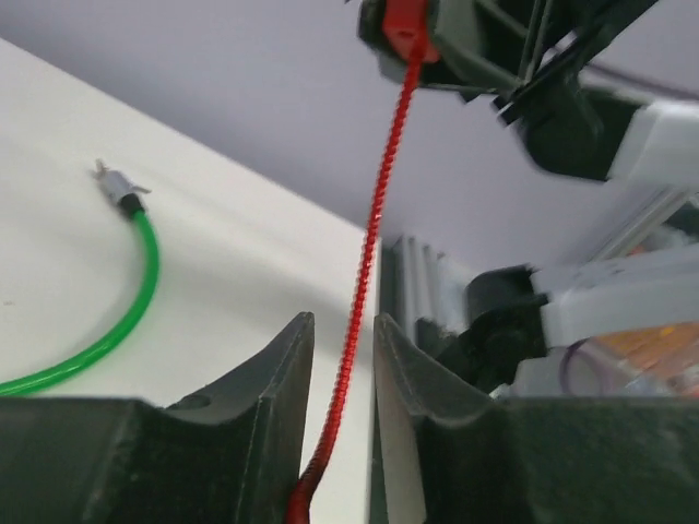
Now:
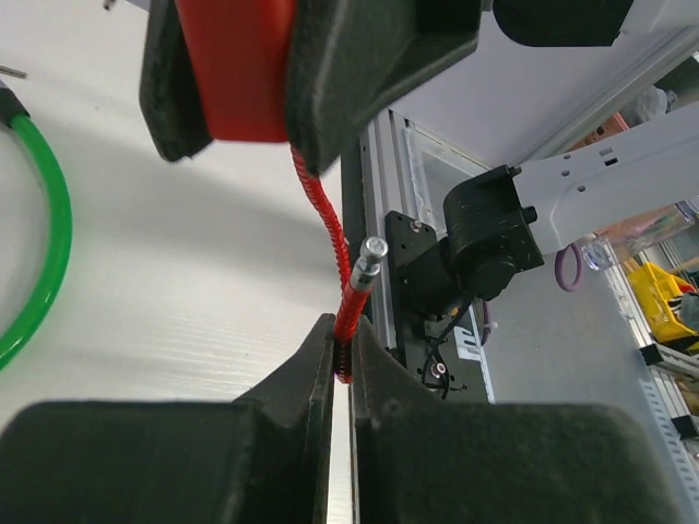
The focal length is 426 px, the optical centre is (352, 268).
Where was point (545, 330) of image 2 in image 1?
hidden
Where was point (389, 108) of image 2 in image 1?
[426, 242]
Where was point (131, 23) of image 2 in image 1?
[227, 169]
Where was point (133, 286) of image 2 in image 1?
[193, 332]
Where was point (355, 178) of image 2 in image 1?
[390, 291]
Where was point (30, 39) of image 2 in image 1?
[159, 172]
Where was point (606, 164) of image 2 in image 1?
moved
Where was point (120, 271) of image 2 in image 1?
[185, 319]
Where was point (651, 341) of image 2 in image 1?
out of view
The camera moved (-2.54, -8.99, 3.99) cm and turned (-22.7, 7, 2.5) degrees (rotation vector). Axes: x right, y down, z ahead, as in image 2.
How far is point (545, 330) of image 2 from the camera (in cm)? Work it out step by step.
Same point in image 1: hidden, so can't triangulate
Estimated depth ≈ 55.0 cm
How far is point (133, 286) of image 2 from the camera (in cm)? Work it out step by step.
Same point in image 1: (193, 332)
Lens distortion: small
With the camera's turn undone = (193, 332) rotated by (22.7, -7, -2.5) degrees = (126, 168)
Shift in y = 168 - 286 = -118 px
Pixels from centre = 168 - 268 = -100 px
Depth = (focal length × move down - pixels from centre × move ahead) / shift = (426 × (-8.99) - (-100) × 3.99) / (-118) = (-3829.74 - (-399)) / (-118) = -3430.74 / (-118) = 29.1 cm
